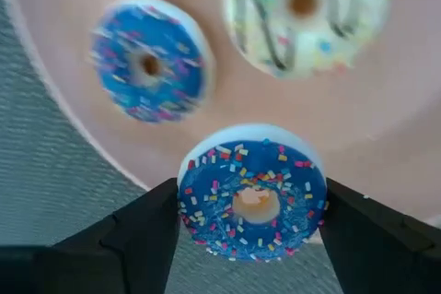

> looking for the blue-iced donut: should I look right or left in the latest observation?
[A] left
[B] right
[A]
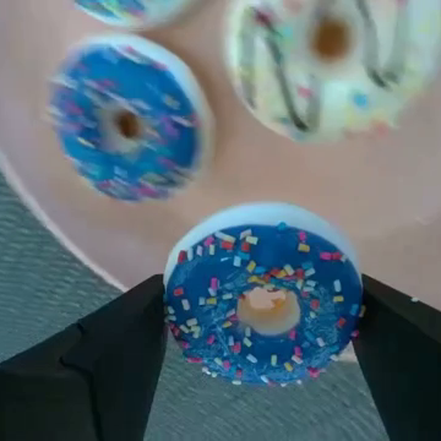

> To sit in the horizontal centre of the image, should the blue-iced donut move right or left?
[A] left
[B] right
[B]
